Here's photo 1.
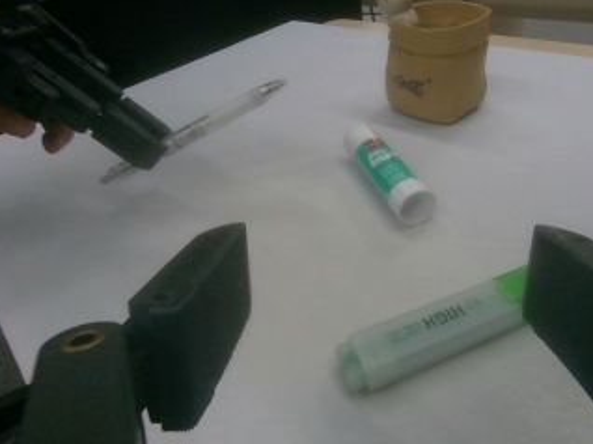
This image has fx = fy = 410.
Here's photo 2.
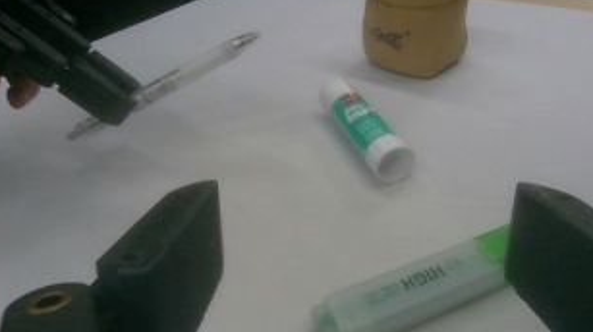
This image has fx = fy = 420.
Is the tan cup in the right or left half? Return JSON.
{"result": "right"}
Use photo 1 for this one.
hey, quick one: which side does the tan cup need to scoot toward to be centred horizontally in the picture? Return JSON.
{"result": "left"}
